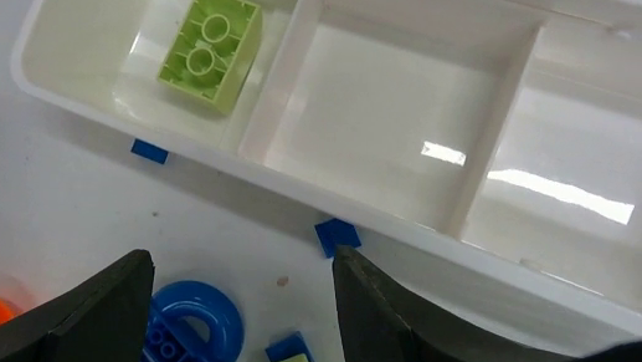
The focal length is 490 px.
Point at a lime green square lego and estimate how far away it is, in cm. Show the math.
Pixel: (211, 55)
Endpoints: (179, 29), (251, 64)
Apparent size = √((251 − 179)² + (64 − 29)²) = 80 px
Real size ≈ 3.6 cm
Depth = focal length × real size / apparent size = 490 × 3.6 / 80 = 22.1 cm
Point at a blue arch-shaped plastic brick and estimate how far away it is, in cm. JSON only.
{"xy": [195, 360], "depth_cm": 21.3}
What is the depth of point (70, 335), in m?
0.086
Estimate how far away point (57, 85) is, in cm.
21.3
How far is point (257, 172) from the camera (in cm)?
16.6
